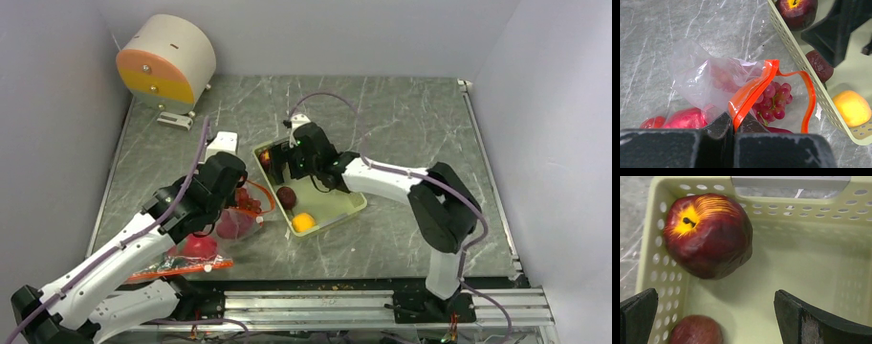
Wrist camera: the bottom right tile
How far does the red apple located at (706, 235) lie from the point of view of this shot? 5.6 in
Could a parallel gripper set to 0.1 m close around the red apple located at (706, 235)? yes
